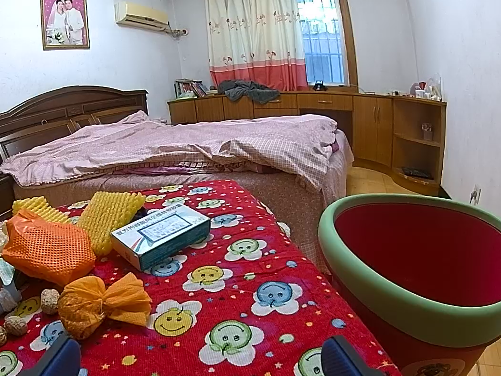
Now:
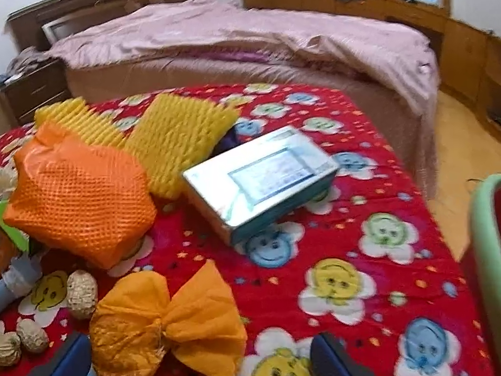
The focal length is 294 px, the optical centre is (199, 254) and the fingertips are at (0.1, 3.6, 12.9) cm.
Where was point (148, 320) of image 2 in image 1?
[94, 297]
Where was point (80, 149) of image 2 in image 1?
[47, 223]
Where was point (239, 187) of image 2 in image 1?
[144, 236]
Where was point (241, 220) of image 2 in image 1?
[145, 250]
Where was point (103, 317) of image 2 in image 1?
[69, 293]
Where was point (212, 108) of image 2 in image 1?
[128, 196]
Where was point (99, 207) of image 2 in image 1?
[61, 251]
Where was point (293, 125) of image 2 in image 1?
[190, 207]
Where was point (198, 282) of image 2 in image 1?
[123, 280]
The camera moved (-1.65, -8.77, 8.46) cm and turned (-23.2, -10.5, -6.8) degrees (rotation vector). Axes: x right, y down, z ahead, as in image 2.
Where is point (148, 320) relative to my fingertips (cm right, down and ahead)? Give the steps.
Match in image 1: (94, 297)
Lens distortion: small
With the camera's turn undone = (94, 297) rotated by (23.2, 10.5, 6.8) degrees = (153, 167)
Parallax in y = 167 − 320 = -153 px
Pixels from centre = 167 − 254 = -87 px
Depth = (focal length × move down − pixels from centre × move ahead) / parallax = (294 × (-8.77) − (-87) × 8.46) / (-153) = (-2578.38 − (-736.02)) / (-153) = -1842.36 / (-153) = 12.0 cm
Right of the camera = (x − centre x) × depth / focal length = (148 − 199) × 12.0 / 294 = -2.1 cm
Down from the camera = (y − centre y) × depth / focal length = (320 − 254) × 12.0 / 294 = 2.7 cm
Offset = (right, down, depth) − fingertips = (-2.1, 2.7, 12.0) − (0.1, 3.6, 12.9) = (-2.2, -0.9, -0.9) cm
Is that point where the fingertips would close? maybe
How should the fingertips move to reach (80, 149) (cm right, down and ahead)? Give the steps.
Match in image 1: (47, 223)
Lens distortion: too large to triangulate
Depth by eye ≈ 17.1 cm
Right of the camera ≈ -7.7 cm
Down from the camera ≈ -6.8 cm
Offset = (right, down, depth) − fingertips = (-7.7, -6.8, 17.1) − (0.1, 3.6, 12.9) = (-7.8, -10.4, 4.2) cm
Is that point where the fingertips would close? no
